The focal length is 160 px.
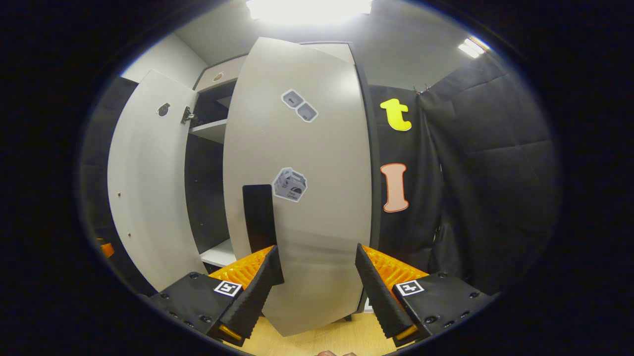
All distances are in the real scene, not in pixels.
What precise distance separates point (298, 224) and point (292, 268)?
0.109m

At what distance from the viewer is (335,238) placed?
0.271 metres

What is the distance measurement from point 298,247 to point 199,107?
21.40 inches

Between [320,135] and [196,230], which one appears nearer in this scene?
[320,135]

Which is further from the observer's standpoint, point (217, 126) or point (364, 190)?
point (217, 126)

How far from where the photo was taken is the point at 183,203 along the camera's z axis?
31.4cm

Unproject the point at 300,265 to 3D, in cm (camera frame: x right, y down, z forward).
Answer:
(-3.3, 18.5, 26.7)

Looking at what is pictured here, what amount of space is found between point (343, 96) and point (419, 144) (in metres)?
0.798

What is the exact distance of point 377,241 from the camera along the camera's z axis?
28.3 cm

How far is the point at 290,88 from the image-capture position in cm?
28.2

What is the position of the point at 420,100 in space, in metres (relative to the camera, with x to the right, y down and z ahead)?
(0.752, -0.675, 0.821)

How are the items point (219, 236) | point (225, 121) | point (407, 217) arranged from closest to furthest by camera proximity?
1. point (225, 121)
2. point (219, 236)
3. point (407, 217)

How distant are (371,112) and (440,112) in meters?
0.805

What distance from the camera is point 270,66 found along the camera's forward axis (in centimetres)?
29.3

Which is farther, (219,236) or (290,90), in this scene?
(219,236)

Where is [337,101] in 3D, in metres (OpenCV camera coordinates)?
(0.040, -0.183, 0.277)

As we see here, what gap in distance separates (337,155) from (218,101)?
1.705ft

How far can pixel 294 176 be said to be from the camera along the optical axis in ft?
0.888

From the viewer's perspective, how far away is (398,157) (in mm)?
792

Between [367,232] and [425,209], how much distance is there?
0.737 meters

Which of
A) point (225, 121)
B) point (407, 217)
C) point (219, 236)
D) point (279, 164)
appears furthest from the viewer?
point (407, 217)

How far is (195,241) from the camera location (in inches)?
13.16

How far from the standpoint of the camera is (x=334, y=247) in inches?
10.66
